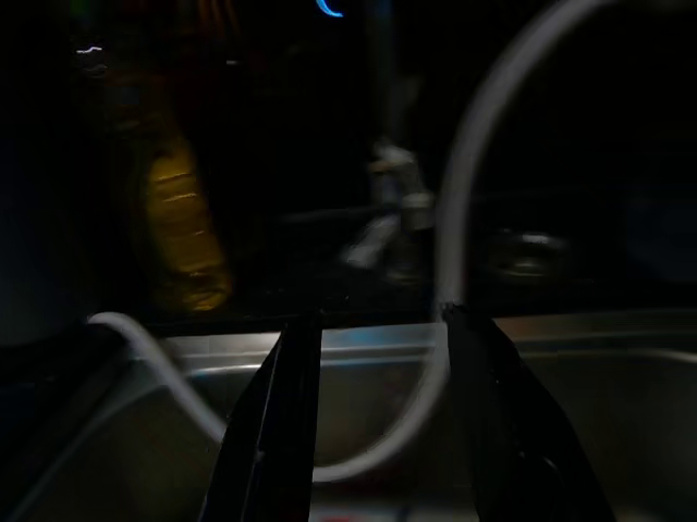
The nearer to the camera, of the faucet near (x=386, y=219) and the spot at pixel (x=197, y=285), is the faucet near (x=386, y=219).
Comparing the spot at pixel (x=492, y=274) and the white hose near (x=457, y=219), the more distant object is the spot at pixel (x=492, y=274).
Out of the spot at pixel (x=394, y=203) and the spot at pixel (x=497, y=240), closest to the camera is the spot at pixel (x=394, y=203).
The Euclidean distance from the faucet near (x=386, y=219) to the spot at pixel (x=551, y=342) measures 155 mm.
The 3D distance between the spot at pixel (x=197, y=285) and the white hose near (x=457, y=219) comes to 246 mm.
